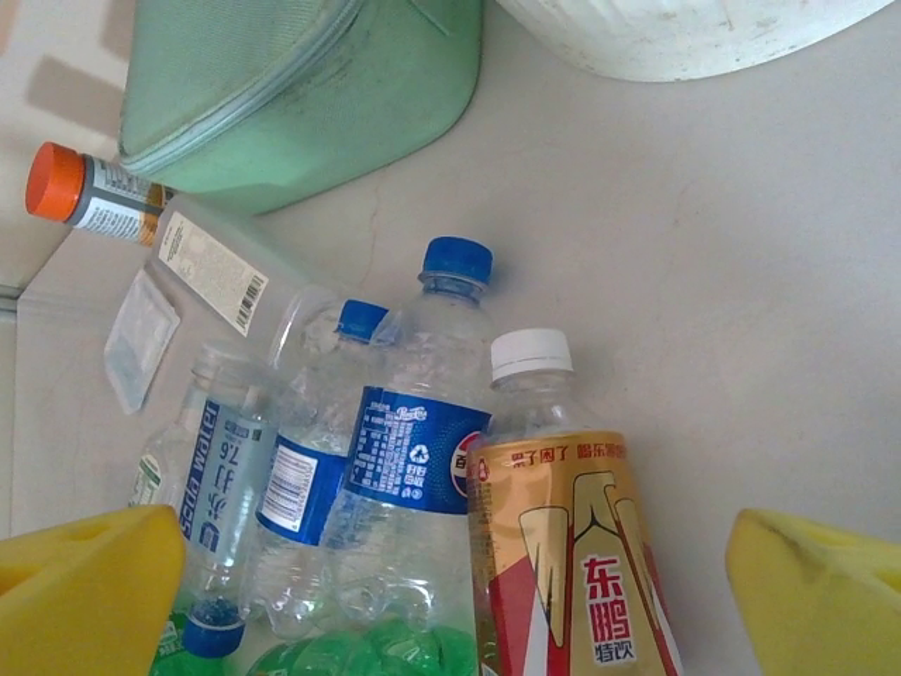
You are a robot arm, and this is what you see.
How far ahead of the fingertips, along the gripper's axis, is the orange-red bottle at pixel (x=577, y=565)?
0.047 m
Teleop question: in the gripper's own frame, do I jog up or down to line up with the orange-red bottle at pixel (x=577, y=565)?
down
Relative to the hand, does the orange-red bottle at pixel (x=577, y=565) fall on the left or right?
right
